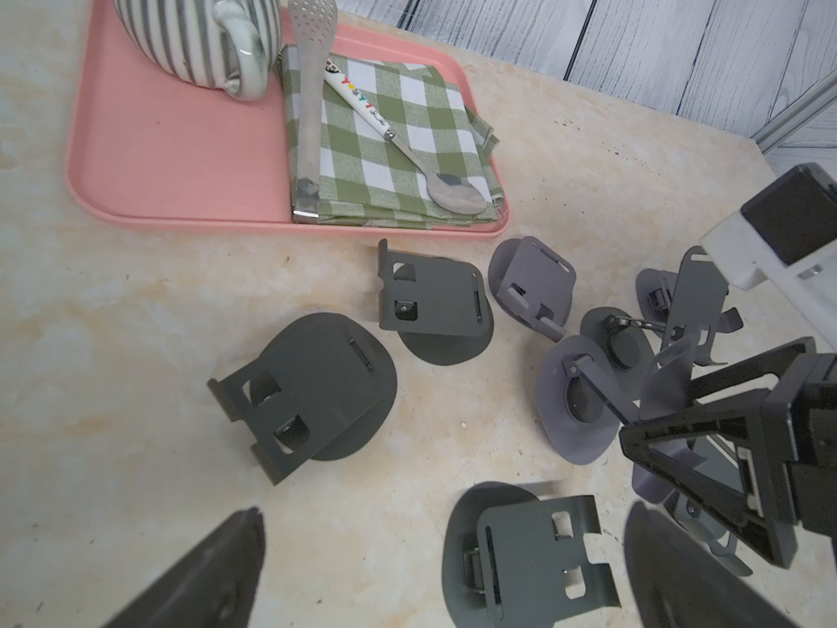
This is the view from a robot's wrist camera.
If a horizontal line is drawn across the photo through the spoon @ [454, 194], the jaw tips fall below it.
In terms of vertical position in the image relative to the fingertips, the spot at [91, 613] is further down.
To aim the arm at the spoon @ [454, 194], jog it 1.6 centimetres to the right and 2.0 centimetres up.
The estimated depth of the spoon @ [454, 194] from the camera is 31.2 centimetres.
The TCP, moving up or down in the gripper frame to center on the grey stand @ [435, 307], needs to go 3.6 centimetres down.
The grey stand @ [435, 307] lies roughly 17.8 centimetres from the fingertips.
